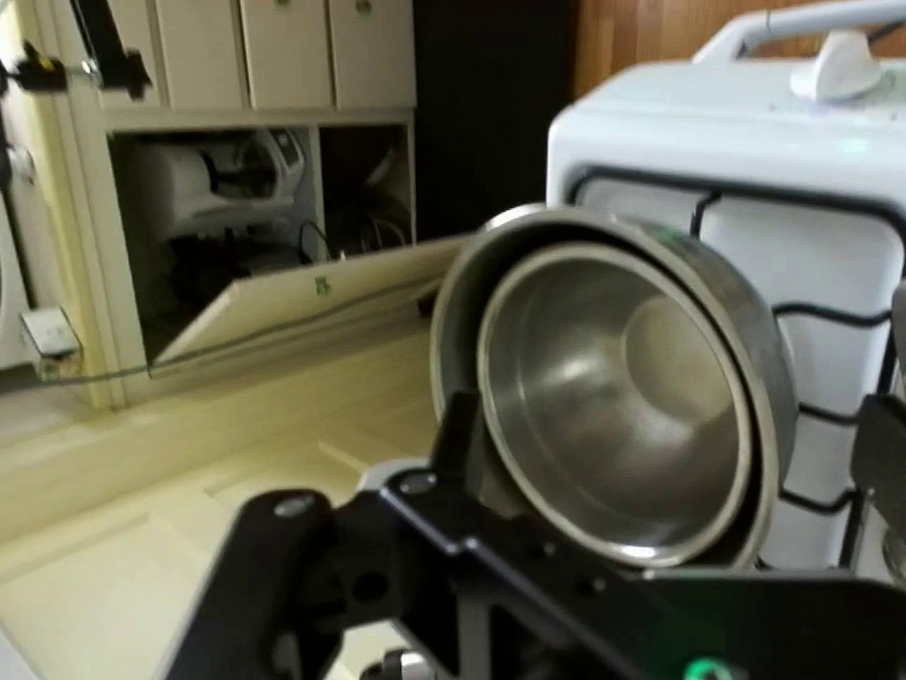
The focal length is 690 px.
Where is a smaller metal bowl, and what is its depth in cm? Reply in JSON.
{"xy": [610, 384], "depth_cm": 43.4}
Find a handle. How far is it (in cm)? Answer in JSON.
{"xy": [770, 31], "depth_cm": 52.0}
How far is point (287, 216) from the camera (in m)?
1.927
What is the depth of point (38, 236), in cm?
133.8
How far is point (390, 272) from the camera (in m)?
1.535
